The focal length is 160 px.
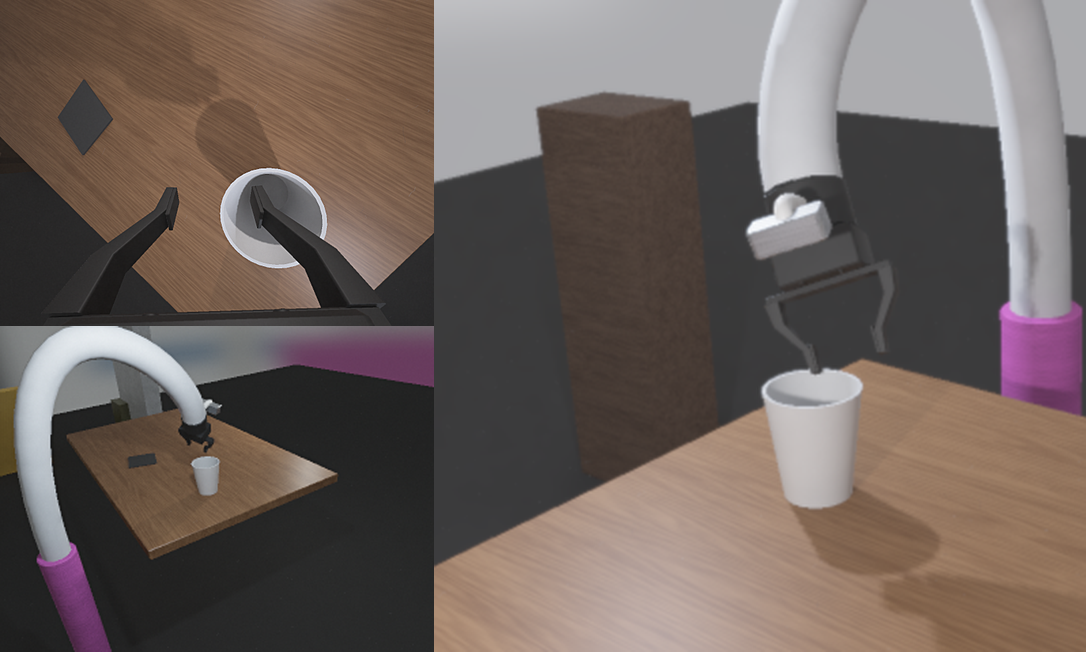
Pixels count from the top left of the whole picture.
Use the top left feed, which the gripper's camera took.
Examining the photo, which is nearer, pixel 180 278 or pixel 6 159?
pixel 180 278

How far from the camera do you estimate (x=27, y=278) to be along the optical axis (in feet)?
5.74

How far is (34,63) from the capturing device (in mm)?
356

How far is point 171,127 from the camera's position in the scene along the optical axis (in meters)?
0.27

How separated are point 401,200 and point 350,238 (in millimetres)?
70

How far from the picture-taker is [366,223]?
198mm

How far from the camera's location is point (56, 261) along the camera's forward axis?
159.6cm

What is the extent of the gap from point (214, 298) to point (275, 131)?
275mm

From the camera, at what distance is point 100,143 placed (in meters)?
0.31

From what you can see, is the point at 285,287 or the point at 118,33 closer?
the point at 285,287

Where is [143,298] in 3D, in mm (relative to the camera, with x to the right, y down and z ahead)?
(-594, 1086, 1307)

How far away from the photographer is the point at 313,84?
0.676 feet

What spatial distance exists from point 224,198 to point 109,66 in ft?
1.08

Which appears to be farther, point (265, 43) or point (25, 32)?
point (25, 32)

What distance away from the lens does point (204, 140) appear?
252 mm

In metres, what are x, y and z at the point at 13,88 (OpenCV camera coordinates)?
(-0.481, -0.175, 0.382)

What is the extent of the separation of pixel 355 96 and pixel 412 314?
1333 millimetres
